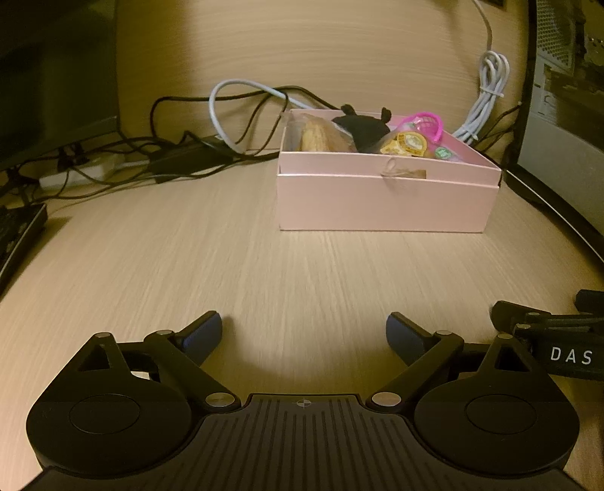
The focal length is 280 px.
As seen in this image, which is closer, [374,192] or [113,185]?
[374,192]

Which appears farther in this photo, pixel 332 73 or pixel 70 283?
pixel 332 73

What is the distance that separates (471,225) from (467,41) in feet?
1.05

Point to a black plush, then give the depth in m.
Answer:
[362, 126], 0.300 m

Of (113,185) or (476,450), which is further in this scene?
(113,185)

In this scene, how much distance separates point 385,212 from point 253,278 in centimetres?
11.8

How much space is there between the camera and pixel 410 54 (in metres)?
0.32

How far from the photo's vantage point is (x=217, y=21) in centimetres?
28.6

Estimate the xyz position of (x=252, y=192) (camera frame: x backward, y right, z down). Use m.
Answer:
(-0.295, -0.056, -0.055)

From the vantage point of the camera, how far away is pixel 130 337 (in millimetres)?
147

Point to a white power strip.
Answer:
[77, 178]

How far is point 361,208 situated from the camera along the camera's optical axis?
0.22 m

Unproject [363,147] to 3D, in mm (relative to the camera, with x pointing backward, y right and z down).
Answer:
(-277, 61, -102)

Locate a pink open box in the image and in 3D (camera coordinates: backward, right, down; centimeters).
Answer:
(381,204), at (-21.9, 6.2, -3.2)

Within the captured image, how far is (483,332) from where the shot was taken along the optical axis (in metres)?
0.15

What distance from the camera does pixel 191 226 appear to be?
0.24 metres

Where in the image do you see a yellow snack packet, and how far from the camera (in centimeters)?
(406, 143), 25.0 centimeters

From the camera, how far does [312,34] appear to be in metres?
0.31

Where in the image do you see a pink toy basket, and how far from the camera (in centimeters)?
(424, 125), 29.8 centimeters

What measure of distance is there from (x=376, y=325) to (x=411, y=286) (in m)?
0.04

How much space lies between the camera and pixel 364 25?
298 millimetres

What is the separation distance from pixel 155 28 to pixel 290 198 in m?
0.36

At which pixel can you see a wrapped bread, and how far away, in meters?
[317, 134], 0.238 meters
